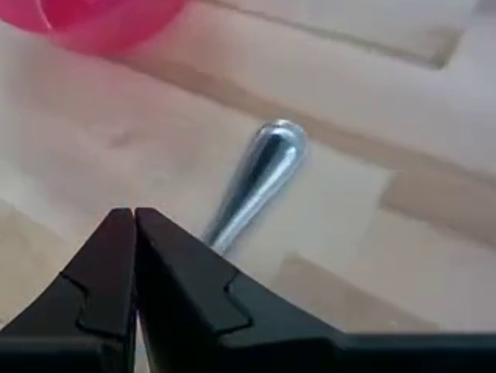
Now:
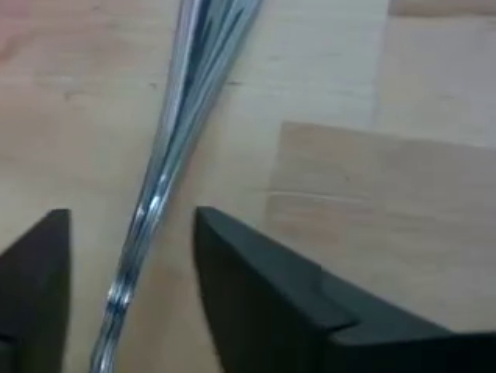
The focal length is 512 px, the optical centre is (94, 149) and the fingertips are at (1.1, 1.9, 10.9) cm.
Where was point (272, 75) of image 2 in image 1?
[292, 220]
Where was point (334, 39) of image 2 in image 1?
[338, 208]
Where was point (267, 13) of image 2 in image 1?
[301, 174]
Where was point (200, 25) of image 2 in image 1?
[257, 167]
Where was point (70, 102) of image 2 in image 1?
[156, 190]
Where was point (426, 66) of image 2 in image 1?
[390, 246]
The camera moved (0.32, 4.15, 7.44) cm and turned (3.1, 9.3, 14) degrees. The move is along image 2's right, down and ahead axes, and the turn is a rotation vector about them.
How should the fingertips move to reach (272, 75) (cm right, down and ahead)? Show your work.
Same point in image 1: (292, 220)
Lens distortion: small
With the camera's turn undone = (292, 220) rotated by (-3.1, -9.3, -14) degrees = (217, 206)
Parallax in y = 206 - 75 = 131 px
Pixels from centre = 206 - 149 = 57 px
Depth = (focal length · move down - pixels from centre · move ahead) / parallax = (512 · 4.15 - 57 · 7.44) / 131 = (2124.8 - 424.08) / 131 = 1700.72 / 131 = 13.0 cm
Right of the camera = (x - centre x) · depth / focal length = (272 - 94) · 13.0 / 512 = 4.5 cm
Down from the camera = (y - centre y) · depth / focal length = (75 - 149) · 13.0 / 512 = -1.9 cm
From the fingertips = (right, down, depth) - fingertips = (4.5, -1.9, 13.0) - (1.1, 1.9, 10.9) = (3.4, -3.8, 2.1) cm
Would closing now pinch that exact spot? no
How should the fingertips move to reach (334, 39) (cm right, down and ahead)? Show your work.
Same point in image 1: (338, 208)
Lens distortion: small
With the camera's turn undone = (338, 208) rotated by (-3.1, -9.3, -14) degrees = (254, 184)
Parallax in y = 184 - 39 = 145 px
Pixels from centre = 184 - 149 = 35 px
Depth = (focal length · move down - pixels from centre · move ahead) / parallax = (512 · 4.15 - 35 · 7.44) / 145 = (2124.8 - 260.4) / 145 = 1864.4 / 145 = 12.9 cm
Right of the camera = (x - centre x) · depth / focal length = (334 - 94) · 12.9 / 512 = 6.0 cm
Down from the camera = (y - centre y) · depth / focal length = (39 - 149) · 12.9 / 512 = -2.8 cm
From the fingertips = (right, down, depth) - fingertips = (6.0, -2.8, 12.9) - (1.1, 1.9, 10.9) = (4.9, -4.7, 2.0) cm
Would closing now pinch that exact spot? no
